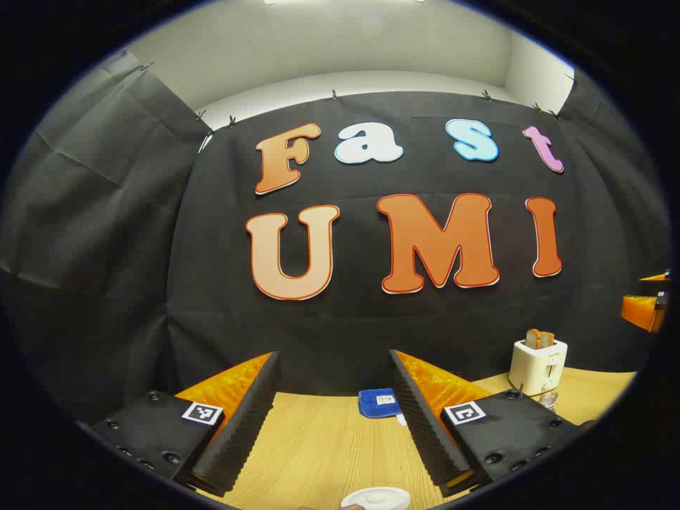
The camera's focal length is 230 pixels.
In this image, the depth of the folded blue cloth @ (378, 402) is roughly 52 centimetres.
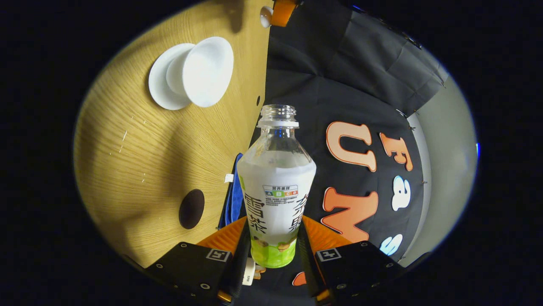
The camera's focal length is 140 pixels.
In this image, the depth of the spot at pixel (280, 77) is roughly 67 centimetres.
